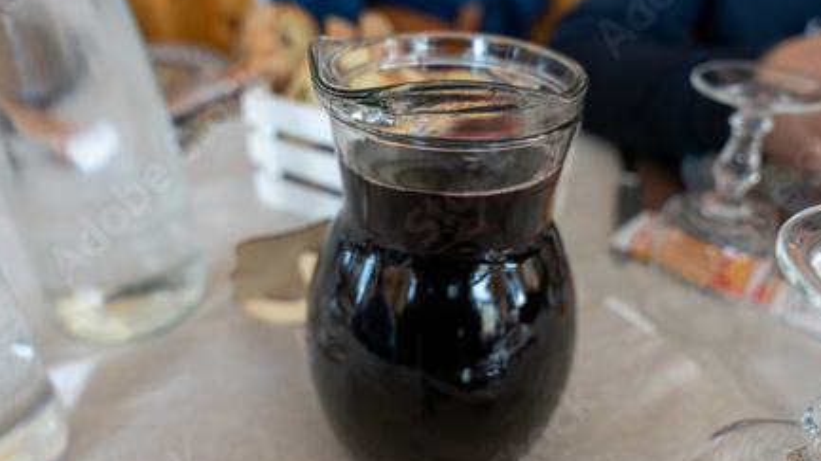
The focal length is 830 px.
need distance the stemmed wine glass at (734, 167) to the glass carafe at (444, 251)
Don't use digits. Twenty-three centimetres
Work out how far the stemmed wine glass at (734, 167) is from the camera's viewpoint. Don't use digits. Forty-five centimetres
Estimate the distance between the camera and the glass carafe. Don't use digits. Thirty centimetres
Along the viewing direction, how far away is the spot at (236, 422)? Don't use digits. Thirty-seven centimetres
